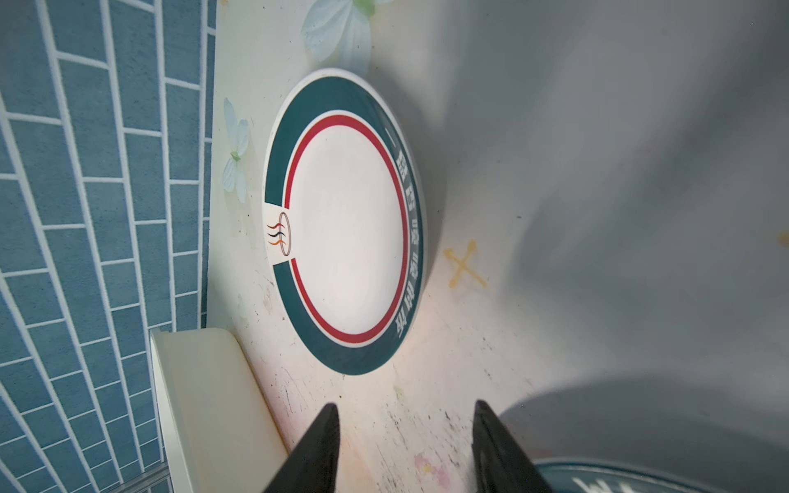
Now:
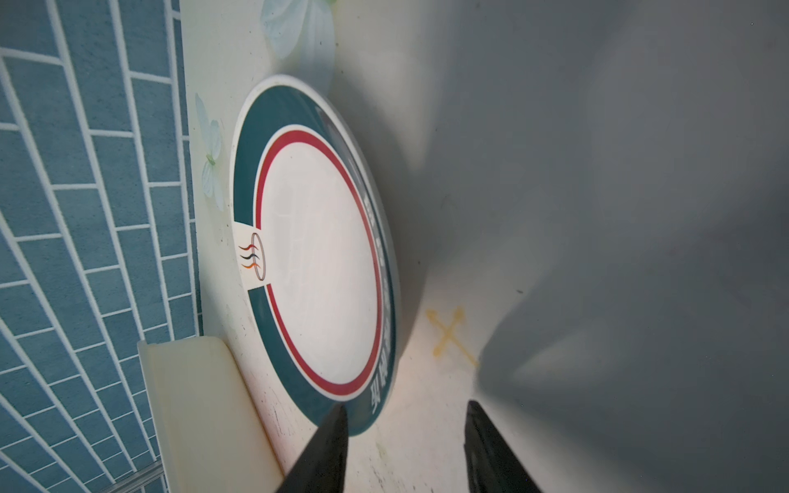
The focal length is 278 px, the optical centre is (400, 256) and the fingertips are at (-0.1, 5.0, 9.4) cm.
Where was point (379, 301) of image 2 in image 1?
[405, 246]
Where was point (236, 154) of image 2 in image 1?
[273, 141]
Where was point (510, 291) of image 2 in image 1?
[514, 218]
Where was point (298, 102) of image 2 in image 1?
[342, 89]
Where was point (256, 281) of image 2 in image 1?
[281, 256]
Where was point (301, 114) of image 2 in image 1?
[342, 100]
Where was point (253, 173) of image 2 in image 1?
[287, 158]
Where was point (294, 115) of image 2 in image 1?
[336, 101]
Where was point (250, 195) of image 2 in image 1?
[281, 178]
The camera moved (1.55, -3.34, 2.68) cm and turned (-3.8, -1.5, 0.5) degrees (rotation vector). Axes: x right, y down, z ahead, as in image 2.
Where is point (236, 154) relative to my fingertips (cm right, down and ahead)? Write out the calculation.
Same point in image 1: (273, 141)
Lens distortion: small
With the camera's turn undone = (273, 141) rotated by (3.8, 1.5, -0.5) degrees = (277, 121)
Parallax in x = 277 - 236 = 41 px
Pixels from centre = 277 - 400 = -123 px
Depth = (focal length × move right - pixels from centre × move ahead) / parallax = (278 × 1.55 - (-123) × 2.68) / 41 = (430.9 - (-329.64)) / 41 = 760.54 / 41 = 18.5 cm
Right of the camera ≈ -11.0 cm
Down from the camera ≈ -6.5 cm
From the fingertips = (right, down, depth) - fingertips = (-11.0, -6.5, 18.5) - (-0.1, 5.0, 9.4) = (-10.9, -11.5, 9.1) cm
If I closed now, would that point be between the fingertips? no
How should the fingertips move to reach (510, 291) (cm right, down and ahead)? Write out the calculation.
Same point in image 1: (514, 218)
Lens distortion: small
With the camera's turn undone = (514, 218) rotated by (3.8, 1.5, -0.5) degrees = (524, 197)
Parallax in y = 197 - 291 = -94 px
Pixels from centre = 197 - 256 = -59 px
Depth = (focal length × move down - pixels from centre × move ahead) / parallax = (278 × (-3.34) - (-59) × 2.68) / (-94) = (-928.52 - (-158.12)) / (-94) = -770.4 / (-94) = 8.2 cm
Right of the camera = (x - centre x) × depth / focal length = (510 - 400) × 8.2 / 278 = 3.2 cm
Down from the camera = (y - centre y) × depth / focal length = (291 - 256) × 8.2 / 278 = 1.0 cm
From the fingertips = (right, down, depth) - fingertips = (3.2, 1.0, 8.2) - (-0.1, 5.0, 9.4) = (3.3, -4.0, -1.2) cm
If I closed now, would that point be between the fingertips? no
